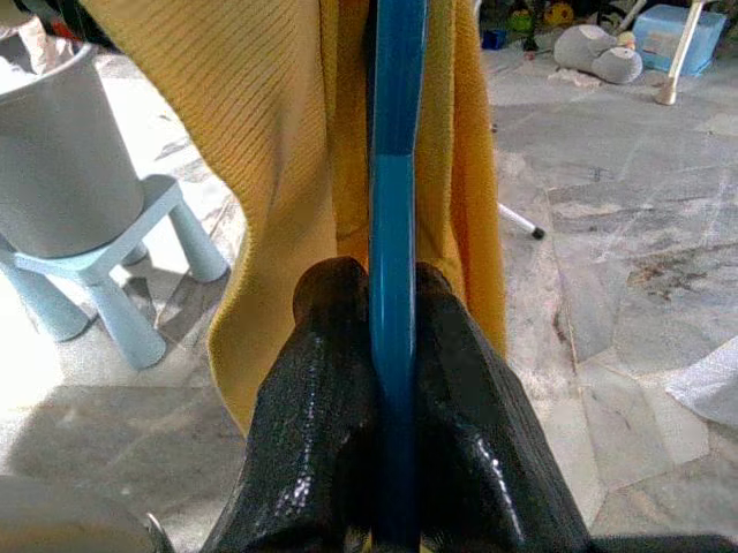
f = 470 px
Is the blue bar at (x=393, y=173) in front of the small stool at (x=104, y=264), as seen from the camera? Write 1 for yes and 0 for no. 1
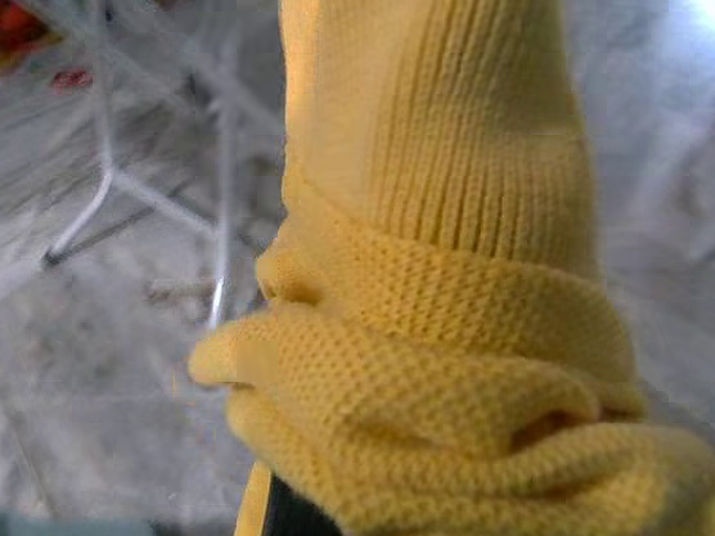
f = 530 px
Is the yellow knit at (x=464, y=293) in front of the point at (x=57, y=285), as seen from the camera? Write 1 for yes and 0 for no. 1
